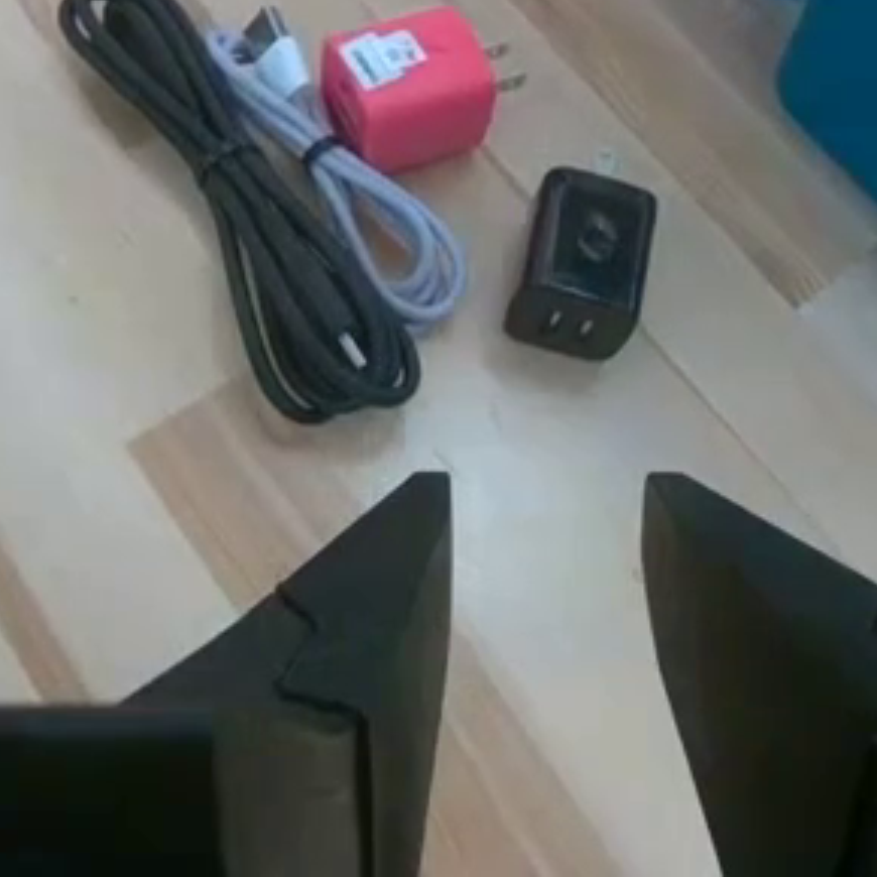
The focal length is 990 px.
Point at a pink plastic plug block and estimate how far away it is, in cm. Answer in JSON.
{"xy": [409, 86], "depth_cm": 25.9}
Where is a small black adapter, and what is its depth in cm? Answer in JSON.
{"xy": [579, 261], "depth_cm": 24.7}
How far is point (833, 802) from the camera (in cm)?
6.4
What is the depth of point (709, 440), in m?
0.267
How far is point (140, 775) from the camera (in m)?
0.036
